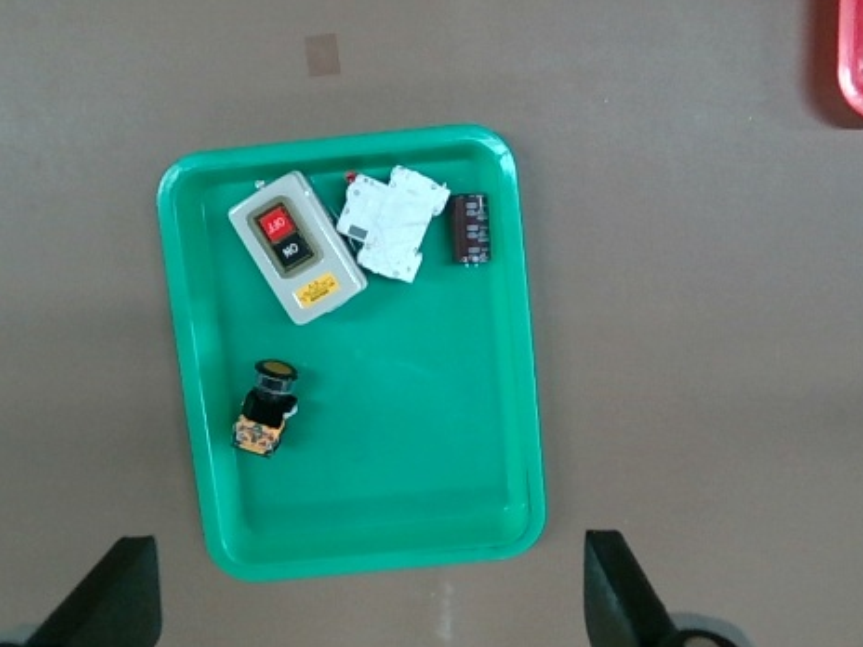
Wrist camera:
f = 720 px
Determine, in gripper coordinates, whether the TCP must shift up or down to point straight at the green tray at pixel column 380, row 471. down
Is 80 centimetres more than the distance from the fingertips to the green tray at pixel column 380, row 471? yes
